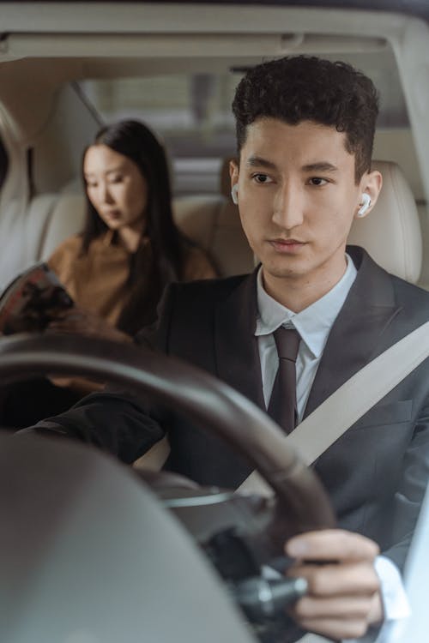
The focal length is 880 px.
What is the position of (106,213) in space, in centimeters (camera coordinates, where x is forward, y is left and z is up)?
(202, 25, 25)

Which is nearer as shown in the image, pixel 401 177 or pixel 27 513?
pixel 27 513

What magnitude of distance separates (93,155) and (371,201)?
3.58 ft

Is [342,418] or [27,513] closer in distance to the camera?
[27,513]

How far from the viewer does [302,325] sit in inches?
44.4

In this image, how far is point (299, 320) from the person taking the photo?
44.3 inches

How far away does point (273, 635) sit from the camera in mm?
826

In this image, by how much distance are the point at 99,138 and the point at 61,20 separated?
1.04m

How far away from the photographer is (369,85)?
3.43ft

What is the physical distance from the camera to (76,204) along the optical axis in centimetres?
228

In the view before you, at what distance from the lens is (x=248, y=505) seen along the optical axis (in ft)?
2.78

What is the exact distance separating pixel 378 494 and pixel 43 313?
2.90ft

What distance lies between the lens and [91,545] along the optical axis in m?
0.72

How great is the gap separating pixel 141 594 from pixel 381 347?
1.69 ft

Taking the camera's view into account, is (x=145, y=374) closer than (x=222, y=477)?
Yes

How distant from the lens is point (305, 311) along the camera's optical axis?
1.13m

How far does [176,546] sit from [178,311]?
53cm

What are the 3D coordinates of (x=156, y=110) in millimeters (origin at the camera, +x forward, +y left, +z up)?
(4020, 264, 965)

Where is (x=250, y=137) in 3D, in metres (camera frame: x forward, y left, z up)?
(1.05, -0.04, 0.22)

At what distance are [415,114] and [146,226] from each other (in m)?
1.07

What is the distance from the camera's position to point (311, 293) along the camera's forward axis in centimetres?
112
